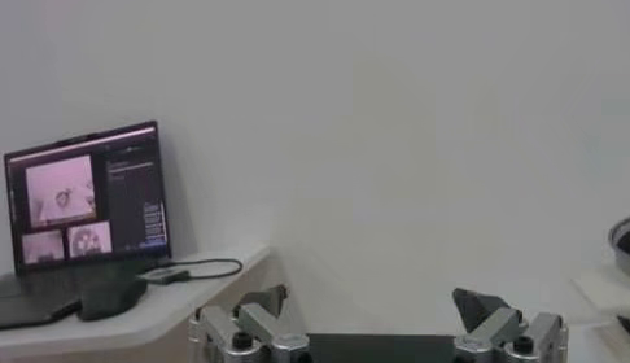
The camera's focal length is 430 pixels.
### the depth at the surface at [628, 136]? Tell me briefly.
The surface at [628, 136] sits about 60.2 cm away.

### When you look at this picture and think about how far things are from the camera, which would you say is nearer, the surface at [123, 253] or the surface at [467, 234]? Tell me briefly.
The surface at [467, 234] is closer.

### I need to know which is nearer the camera, the surface at [257, 240] or the surface at [506, 78]. Tell me briefly.
The surface at [506, 78] is nearer.

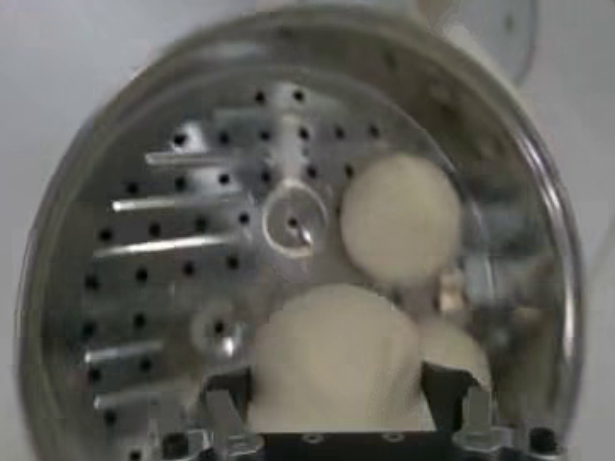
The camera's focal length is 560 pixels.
### the depth at the surface at [49, 426]? Tell me briefly.
The surface at [49, 426] sits about 24.2 cm away.

### When you look at this picture and think about how far things are from the camera, which would you say is nearer, the surface at [26, 277] or the surface at [337, 273]? Tell me briefly.
The surface at [26, 277] is closer.

### I need to know which is nearer the camera, the surface at [121, 417] or the surface at [463, 4]. Tell me briefly.
The surface at [121, 417] is nearer.

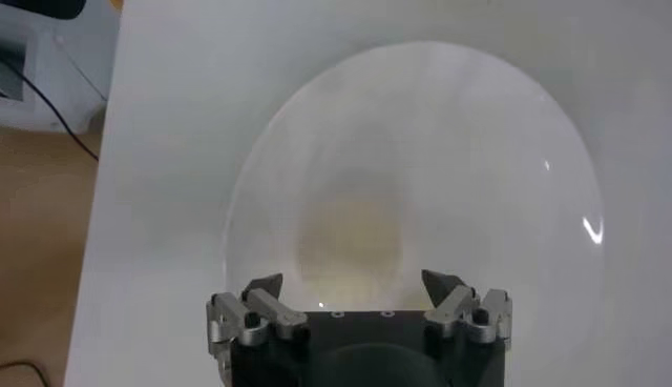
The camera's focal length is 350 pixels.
### the depth at the surface at [533, 205]? Tell me briefly.
The surface at [533, 205] sits about 29.5 cm away.

### When you look at this picture and think about how far things are from the camera, which would you say is nearer, the surface at [436, 247] or the surface at [592, 355]? Tell me briefly.
The surface at [436, 247] is closer.

### I need to know which is nearer the camera, the surface at [246, 259] or the surface at [51, 330]. Tell me briefly.
The surface at [246, 259] is nearer.

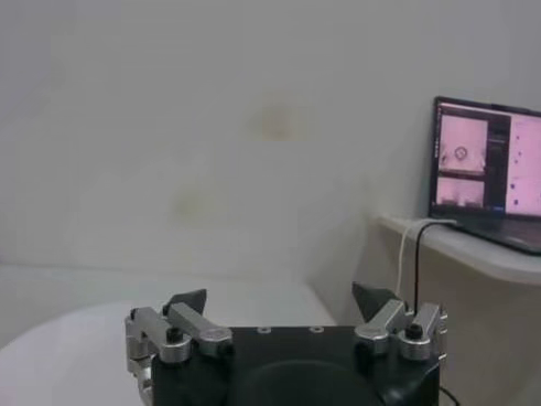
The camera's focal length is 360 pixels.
### the depth at the surface at [234, 65]? Tell me briefly.
The surface at [234, 65] sits about 70.0 cm away.

### When you look at this picture and think about how far things are from the camera, which would you say is nearer, the surface at [39, 123] or the surface at [413, 113]? Tell me briefly.
The surface at [39, 123] is closer.

### I need to know which is nearer the camera, the surface at [413, 380] or the surface at [194, 205]. Tell me briefly.
The surface at [413, 380] is nearer.

